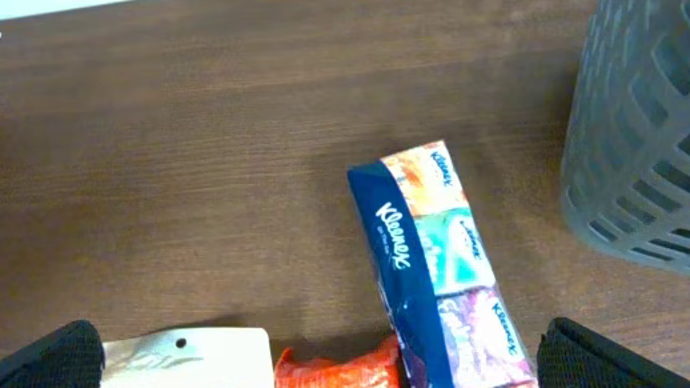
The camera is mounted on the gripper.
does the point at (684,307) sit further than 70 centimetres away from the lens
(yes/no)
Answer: no
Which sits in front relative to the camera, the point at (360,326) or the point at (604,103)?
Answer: the point at (604,103)
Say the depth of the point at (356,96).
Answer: 39.8 centimetres
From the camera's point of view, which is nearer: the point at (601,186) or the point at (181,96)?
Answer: the point at (601,186)
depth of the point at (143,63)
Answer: 44.6 centimetres
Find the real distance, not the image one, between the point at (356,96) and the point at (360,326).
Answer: 20.3 centimetres
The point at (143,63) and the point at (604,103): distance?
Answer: 42.1 centimetres
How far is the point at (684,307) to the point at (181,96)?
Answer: 44.6 centimetres
